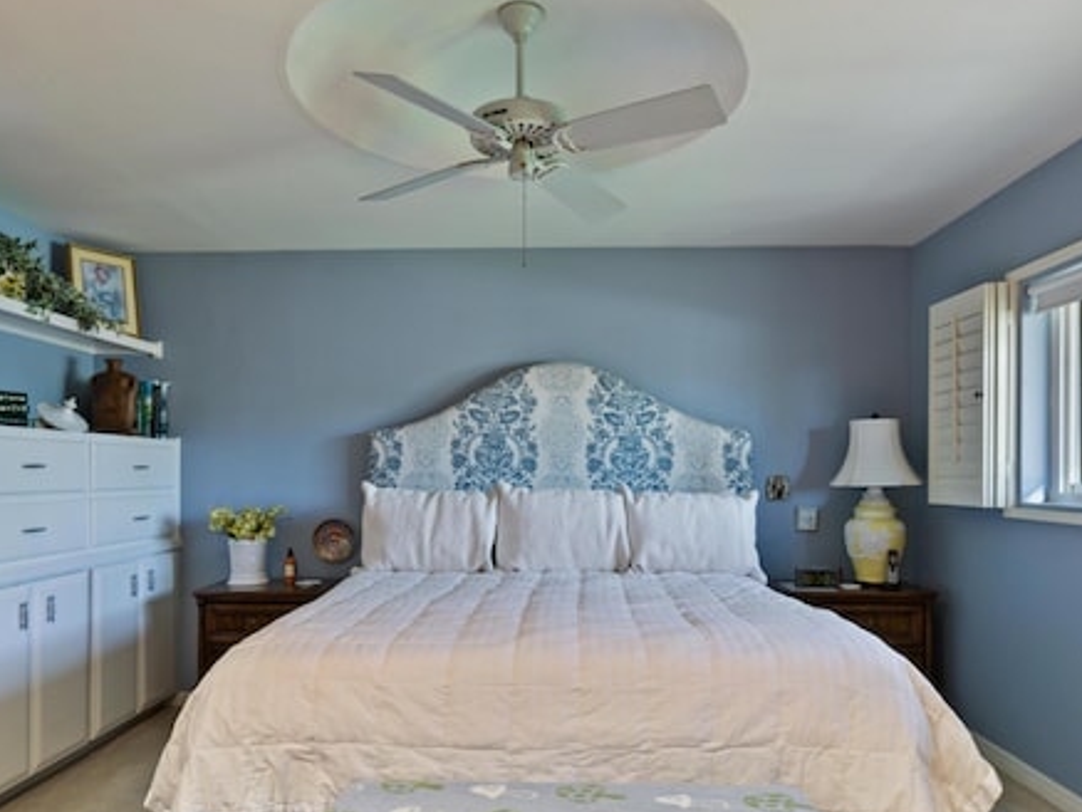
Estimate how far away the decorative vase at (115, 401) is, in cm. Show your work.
Opposite edges: (114, 357), (112, 433)
Physical size: about 35.7 cm
Apparent size = sqrt((114 - 112)^2 + (433 - 357)^2) = 76 px
Focal length: about 810 px
Depth = focal length * physical size / apparent size = 810 * 35.7 / 76 = 380.5 cm
